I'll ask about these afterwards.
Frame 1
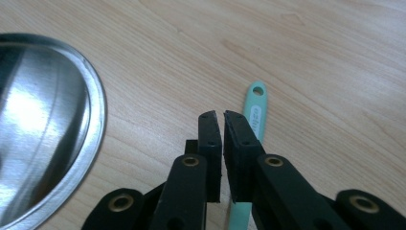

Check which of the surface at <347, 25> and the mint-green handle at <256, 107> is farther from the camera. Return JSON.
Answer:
{"estimate": "surface at <347, 25>"}
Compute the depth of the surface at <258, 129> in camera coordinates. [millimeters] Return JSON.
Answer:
{"estimate_mm": 134}
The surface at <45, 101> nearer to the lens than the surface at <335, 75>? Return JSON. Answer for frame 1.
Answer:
{"estimate": true}
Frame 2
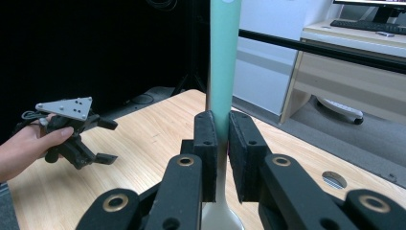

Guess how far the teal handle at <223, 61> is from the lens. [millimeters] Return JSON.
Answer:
{"estimate_mm": 88}
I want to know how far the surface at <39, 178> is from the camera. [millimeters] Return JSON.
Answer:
{"estimate_mm": 436}
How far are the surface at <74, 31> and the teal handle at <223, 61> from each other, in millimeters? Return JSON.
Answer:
{"estimate_mm": 1414}
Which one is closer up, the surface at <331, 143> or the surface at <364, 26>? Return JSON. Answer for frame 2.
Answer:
{"estimate": "surface at <364, 26>"}
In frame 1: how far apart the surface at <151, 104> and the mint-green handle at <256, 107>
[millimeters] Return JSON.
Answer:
{"estimate_mm": 71}
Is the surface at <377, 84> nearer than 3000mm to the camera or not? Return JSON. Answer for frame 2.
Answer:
{"estimate": true}
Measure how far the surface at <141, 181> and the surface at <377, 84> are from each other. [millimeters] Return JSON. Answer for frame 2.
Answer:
{"estimate_mm": 1377}
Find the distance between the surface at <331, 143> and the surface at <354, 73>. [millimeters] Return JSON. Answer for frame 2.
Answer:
{"estimate_mm": 546}
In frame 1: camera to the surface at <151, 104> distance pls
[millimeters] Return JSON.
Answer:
{"estimate_mm": 142}
